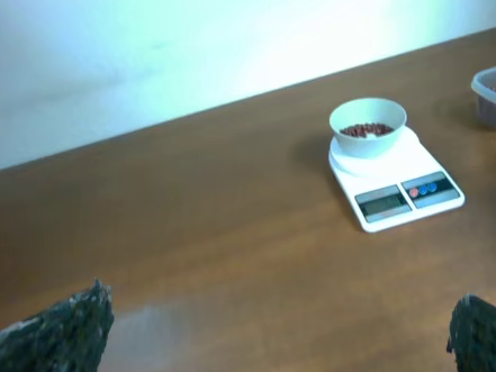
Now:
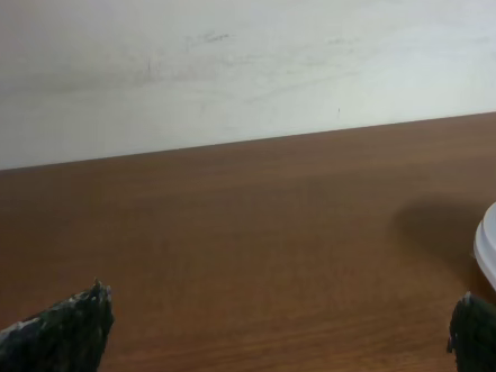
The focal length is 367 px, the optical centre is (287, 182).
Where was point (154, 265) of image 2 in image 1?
[159, 200]
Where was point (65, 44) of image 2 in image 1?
[51, 66]
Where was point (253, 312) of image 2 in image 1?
[220, 210]
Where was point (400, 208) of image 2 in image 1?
[296, 143]
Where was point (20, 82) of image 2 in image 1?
[22, 98]
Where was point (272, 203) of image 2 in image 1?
[220, 153]
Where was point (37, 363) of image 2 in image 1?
on the gripper
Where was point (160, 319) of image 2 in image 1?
[172, 223]
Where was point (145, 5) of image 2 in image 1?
[105, 30]
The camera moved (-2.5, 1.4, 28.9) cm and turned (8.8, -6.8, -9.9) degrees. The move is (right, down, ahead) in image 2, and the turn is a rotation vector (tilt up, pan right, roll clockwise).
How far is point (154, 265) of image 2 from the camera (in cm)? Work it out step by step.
Match in image 1: (159, 200)
Lens distortion: small
With the camera's turn undone = (159, 200) rotated by (-8.8, 6.8, 9.9) degrees = (199, 237)
Parallax in x = 199 - 154 = 45 px
Pixels from centre = 199 - 287 = -88 px
Depth = (focal length · move right - pixels from centre · move ahead) / parallax = (367 · (-2.5) - (-88) · 28.9) / 45 = (-917.5 - (-2543.2)) / 45 = 1625.7 / 45 = 36.1 cm
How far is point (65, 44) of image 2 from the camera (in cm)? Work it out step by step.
Match in image 1: (51, 66)
Lens distortion: small
With the camera's turn undone = (51, 66) rotated by (-8.8, 6.8, 9.9) degrees = (132, 99)
Parallax in x = 132 - 65 = 67 px
Pixels from centre = 132 - 287 = -155 px
Depth = (focal length · move right - pixels from centre · move ahead) / parallax = (367 · (-2.5) - (-155) · 28.9) / 67 = (-917.5 - (-4479.5)) / 67 = 3562 / 67 = 53.2 cm
